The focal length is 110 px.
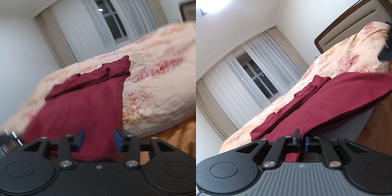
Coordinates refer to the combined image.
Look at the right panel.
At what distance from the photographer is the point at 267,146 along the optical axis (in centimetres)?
8.5

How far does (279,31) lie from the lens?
304.1cm

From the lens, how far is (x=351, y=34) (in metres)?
1.359

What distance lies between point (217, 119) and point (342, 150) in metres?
3.076

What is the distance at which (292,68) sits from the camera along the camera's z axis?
10.315ft

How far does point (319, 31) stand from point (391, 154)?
240.5 cm

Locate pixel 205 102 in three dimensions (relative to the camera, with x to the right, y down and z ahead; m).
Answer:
(-2.330, 0.061, 2.277)

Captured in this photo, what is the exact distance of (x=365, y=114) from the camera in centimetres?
20.6

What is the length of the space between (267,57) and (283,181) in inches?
126.48

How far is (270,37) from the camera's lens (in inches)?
117.81

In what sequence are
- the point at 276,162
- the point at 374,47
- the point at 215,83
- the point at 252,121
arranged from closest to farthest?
the point at 276,162, the point at 374,47, the point at 252,121, the point at 215,83

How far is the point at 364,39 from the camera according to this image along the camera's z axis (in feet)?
1.738

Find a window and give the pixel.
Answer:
[256, 72]

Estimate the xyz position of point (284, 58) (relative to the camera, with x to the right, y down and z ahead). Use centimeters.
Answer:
(-27.9, -114.7, 309.8)

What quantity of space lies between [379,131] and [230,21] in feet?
9.123

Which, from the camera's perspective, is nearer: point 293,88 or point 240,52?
point 293,88

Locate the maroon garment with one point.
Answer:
(331, 102)

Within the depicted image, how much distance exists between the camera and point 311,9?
5.532 feet

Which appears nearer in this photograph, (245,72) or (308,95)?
(308,95)
